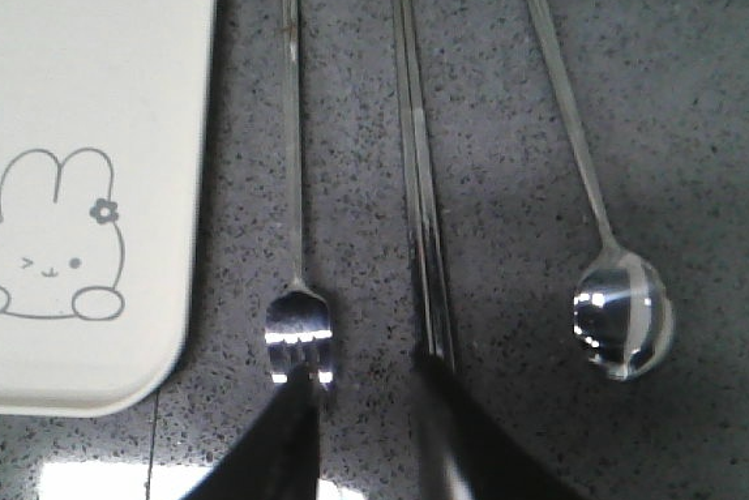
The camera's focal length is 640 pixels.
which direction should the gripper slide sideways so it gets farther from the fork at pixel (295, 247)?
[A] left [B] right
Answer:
[B]
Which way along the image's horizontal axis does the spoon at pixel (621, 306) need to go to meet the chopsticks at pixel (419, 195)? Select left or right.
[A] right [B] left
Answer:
[B]
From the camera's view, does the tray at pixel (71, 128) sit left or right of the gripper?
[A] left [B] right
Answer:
[A]
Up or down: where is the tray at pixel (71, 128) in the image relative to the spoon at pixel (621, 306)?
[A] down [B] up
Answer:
[B]
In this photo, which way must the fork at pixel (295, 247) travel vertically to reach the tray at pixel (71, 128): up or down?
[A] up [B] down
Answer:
[A]
